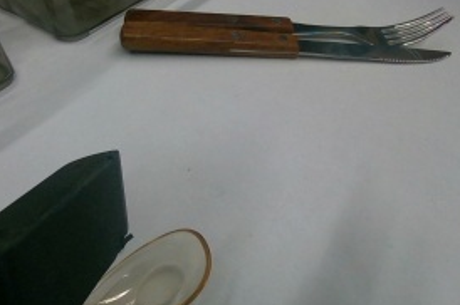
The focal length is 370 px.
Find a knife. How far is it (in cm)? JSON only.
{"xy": [170, 37], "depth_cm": 19.7}
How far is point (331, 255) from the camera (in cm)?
14.2
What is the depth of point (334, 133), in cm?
18.5
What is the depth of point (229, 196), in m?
0.15
